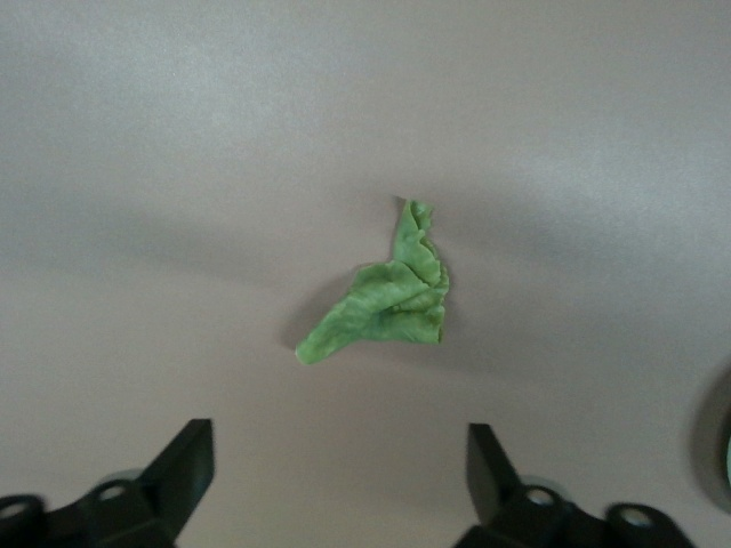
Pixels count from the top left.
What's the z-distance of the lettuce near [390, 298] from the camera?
Roughly 30.5 centimetres from the viewpoint.

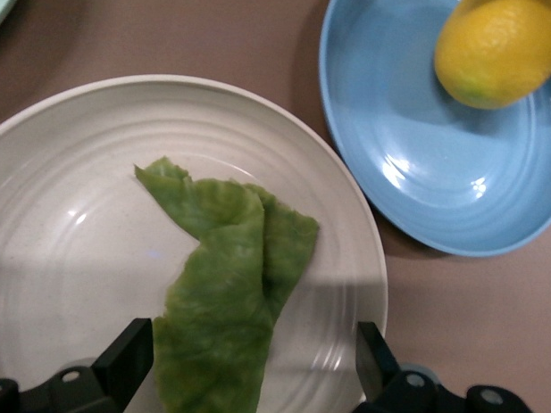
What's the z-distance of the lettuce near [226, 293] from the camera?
Roughly 14.5 centimetres from the viewpoint.

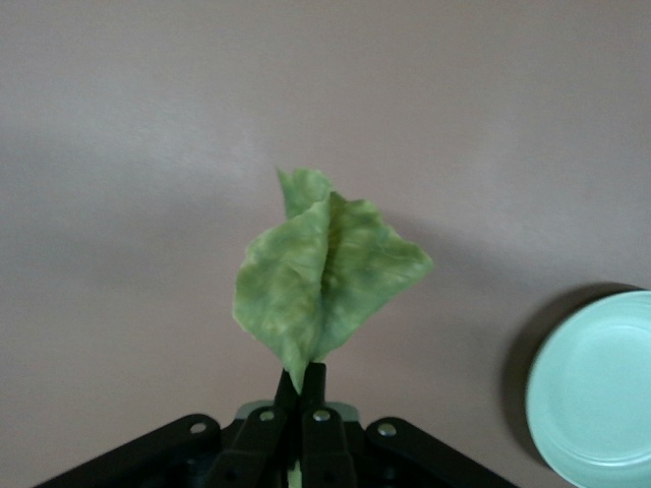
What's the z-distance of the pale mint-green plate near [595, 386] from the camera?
Roughly 37.2 centimetres from the viewpoint.

